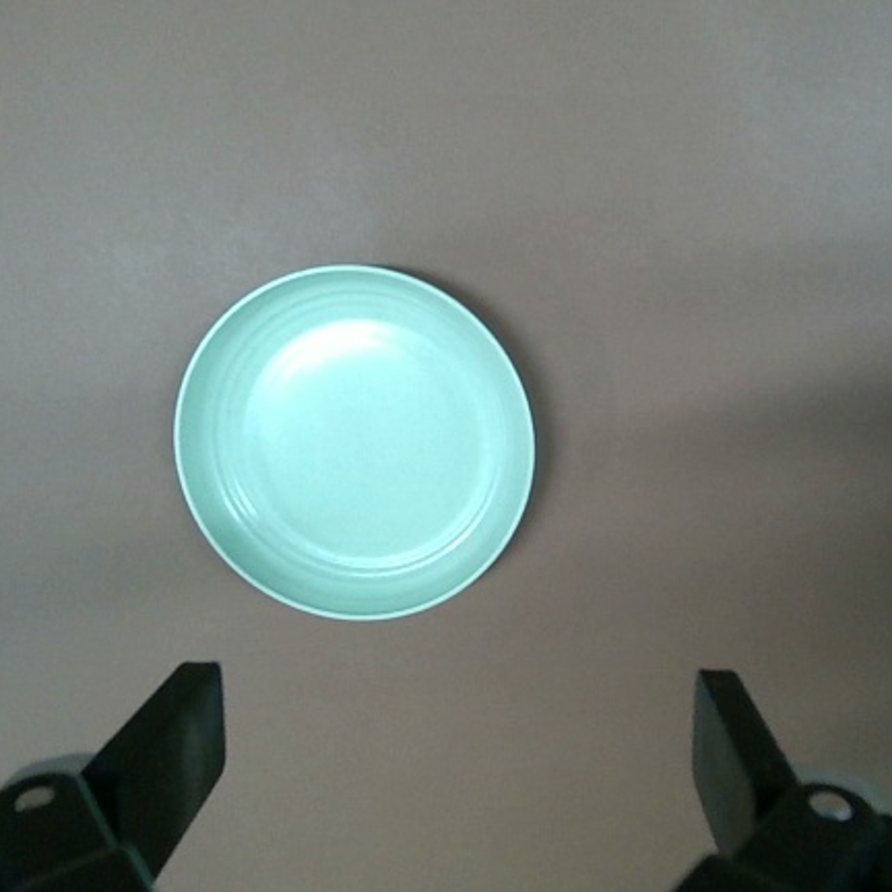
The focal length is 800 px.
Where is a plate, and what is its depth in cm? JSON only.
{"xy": [354, 436], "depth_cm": 46.0}
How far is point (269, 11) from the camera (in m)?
0.425
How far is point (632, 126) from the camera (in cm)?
43.0
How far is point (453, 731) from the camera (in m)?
0.497
